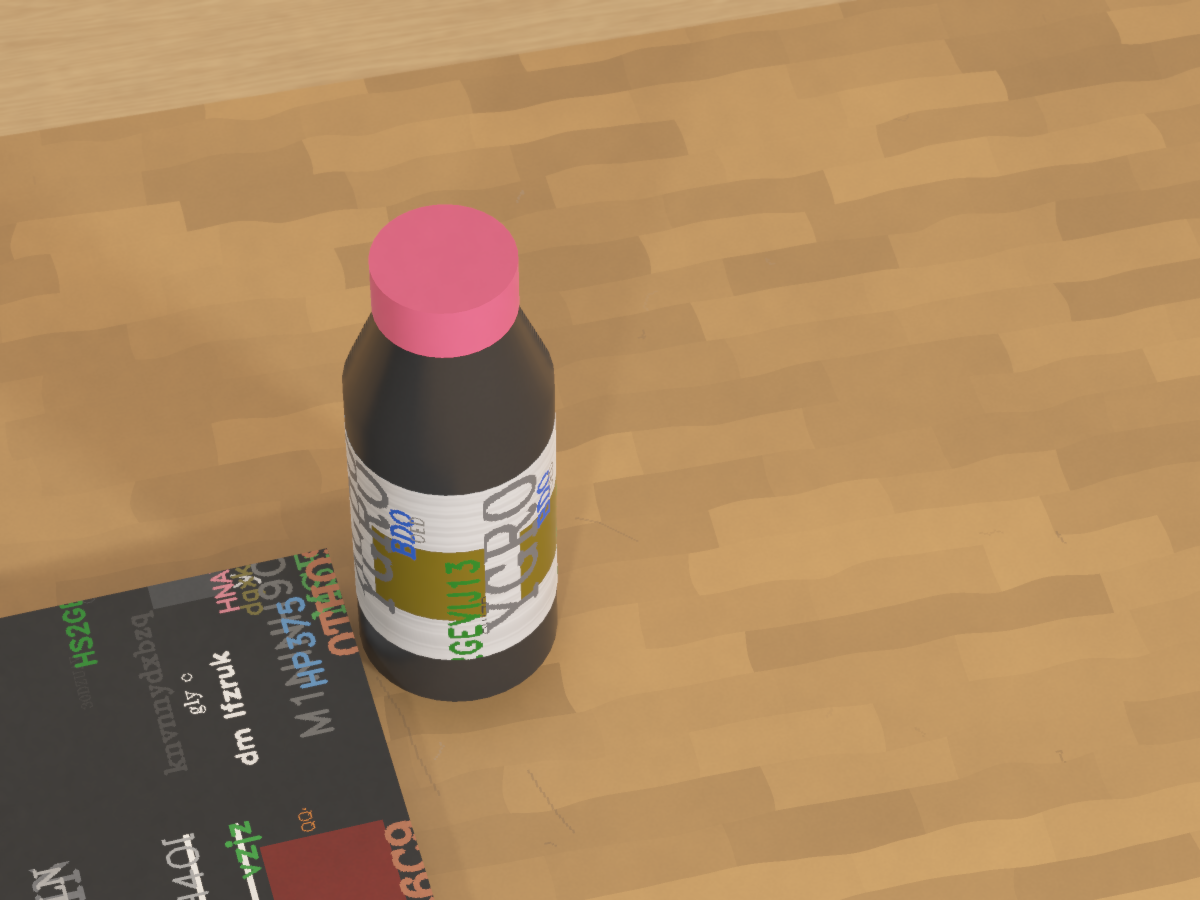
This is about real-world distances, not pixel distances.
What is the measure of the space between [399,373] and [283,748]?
9.6 centimetres

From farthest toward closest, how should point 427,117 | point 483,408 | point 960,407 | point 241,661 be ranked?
point 427,117 > point 960,407 > point 241,661 > point 483,408

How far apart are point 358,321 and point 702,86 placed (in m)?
0.11

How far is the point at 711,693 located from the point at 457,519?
0.08 metres

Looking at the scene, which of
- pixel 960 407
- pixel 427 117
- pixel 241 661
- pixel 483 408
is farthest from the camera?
pixel 427 117

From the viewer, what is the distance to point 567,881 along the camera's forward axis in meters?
0.88

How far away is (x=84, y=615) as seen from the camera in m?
0.91

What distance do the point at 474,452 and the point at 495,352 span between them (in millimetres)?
22

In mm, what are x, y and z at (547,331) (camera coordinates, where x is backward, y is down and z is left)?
(-976, -28, 12)

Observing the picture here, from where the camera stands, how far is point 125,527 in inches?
36.90

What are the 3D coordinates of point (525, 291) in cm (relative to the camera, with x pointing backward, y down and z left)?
(-98.4, -3.8, 1.8)

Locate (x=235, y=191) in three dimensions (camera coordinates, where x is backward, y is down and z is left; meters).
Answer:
(-1.006, -0.063, 0.088)

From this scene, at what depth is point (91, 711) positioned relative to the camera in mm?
891

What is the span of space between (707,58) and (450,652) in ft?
0.69

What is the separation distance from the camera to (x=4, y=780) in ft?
2.88

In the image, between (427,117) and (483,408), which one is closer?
(483,408)

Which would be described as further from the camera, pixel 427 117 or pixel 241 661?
pixel 427 117

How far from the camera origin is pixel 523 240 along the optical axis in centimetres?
99.5

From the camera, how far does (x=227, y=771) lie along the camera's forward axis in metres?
0.88

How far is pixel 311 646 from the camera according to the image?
902 millimetres

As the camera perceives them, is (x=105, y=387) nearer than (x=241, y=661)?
No

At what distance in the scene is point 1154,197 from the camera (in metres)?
1.00

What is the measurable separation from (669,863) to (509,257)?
0.14m
